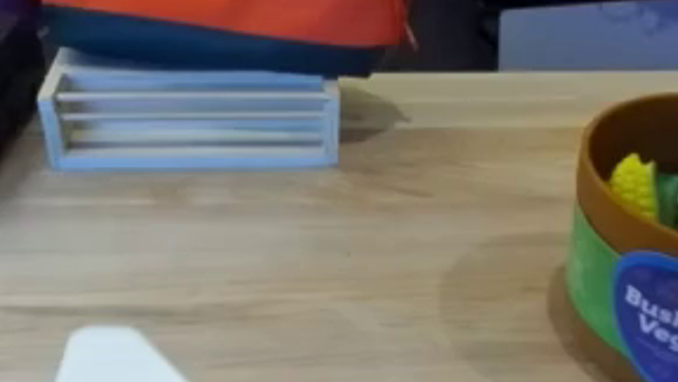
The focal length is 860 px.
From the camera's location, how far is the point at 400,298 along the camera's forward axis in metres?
0.448

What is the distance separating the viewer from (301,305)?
44.1cm

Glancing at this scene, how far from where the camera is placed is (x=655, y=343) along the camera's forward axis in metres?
0.366

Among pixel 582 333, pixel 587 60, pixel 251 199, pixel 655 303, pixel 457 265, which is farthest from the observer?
pixel 587 60

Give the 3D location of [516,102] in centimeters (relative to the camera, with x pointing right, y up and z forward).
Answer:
(12.8, 6.4, 63.5)

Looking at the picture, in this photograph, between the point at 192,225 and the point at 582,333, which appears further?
the point at 192,225

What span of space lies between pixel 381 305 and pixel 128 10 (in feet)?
0.806

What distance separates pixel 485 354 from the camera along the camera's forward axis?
0.416 meters

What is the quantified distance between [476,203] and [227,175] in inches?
6.12

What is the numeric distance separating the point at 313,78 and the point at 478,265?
15.9 centimetres

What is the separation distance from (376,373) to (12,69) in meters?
0.338

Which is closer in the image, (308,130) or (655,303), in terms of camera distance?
(655,303)

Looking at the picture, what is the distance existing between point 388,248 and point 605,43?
1242 mm

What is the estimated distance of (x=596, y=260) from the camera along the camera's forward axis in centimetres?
37.7

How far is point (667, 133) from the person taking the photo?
44.0 cm

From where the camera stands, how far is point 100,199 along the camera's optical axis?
51.7 cm

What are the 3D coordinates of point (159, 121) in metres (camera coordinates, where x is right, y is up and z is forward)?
(-0.114, 0.044, 0.543)

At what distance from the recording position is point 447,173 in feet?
1.810

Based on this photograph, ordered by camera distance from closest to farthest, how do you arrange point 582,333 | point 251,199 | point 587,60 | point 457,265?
point 582,333 < point 457,265 < point 251,199 < point 587,60

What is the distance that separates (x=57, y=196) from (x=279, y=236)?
14.3 centimetres

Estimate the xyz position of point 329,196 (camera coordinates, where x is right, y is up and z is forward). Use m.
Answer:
(-0.006, -0.004, 0.527)

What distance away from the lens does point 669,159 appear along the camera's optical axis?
446 millimetres

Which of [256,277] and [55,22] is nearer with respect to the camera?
[256,277]
